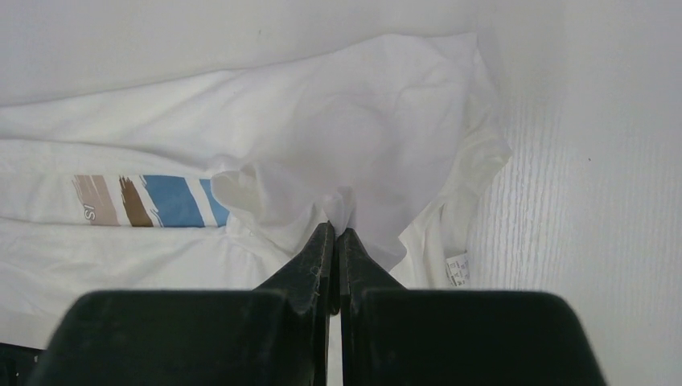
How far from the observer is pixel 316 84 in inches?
10.47

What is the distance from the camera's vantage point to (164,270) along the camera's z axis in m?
0.323

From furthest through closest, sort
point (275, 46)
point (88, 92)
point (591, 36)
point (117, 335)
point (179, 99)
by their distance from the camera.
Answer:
point (88, 92) > point (179, 99) > point (275, 46) > point (591, 36) > point (117, 335)

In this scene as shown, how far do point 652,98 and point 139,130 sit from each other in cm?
39.3

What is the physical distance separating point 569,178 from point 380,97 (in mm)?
141

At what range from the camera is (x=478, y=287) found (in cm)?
25.6

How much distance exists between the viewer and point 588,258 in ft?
0.773

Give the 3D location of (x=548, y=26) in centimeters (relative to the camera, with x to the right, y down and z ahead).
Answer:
(13.4, -11.0, 22.6)

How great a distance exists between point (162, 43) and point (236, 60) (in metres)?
0.074

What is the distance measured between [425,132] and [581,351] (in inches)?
8.64

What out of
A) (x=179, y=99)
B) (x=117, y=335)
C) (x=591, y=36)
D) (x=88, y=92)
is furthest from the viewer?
(x=88, y=92)

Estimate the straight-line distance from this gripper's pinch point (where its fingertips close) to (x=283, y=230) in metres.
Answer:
0.070

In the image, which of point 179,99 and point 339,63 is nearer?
point 339,63

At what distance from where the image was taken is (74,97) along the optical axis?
0.330m

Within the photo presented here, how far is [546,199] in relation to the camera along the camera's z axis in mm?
238

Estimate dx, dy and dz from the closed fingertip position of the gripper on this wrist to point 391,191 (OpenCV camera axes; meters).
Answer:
(0.037, -0.019, 0.096)

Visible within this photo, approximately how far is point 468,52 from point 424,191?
10.0 centimetres

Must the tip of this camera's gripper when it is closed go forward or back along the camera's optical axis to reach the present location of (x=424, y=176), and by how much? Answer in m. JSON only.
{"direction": "forward", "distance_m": 0.092}

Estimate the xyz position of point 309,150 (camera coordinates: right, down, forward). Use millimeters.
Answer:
(-26, -34, 272)

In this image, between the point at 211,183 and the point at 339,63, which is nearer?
the point at 339,63

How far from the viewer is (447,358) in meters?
0.031

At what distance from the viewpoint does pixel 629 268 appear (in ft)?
0.755

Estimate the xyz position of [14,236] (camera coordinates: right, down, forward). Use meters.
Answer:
(-0.353, 0.046, 0.370)

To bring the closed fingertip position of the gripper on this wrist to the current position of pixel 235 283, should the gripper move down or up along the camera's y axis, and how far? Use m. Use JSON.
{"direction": "down", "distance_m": 0.061}

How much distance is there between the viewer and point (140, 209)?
12.82 inches

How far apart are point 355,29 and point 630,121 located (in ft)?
0.635

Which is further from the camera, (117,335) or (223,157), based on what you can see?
(223,157)
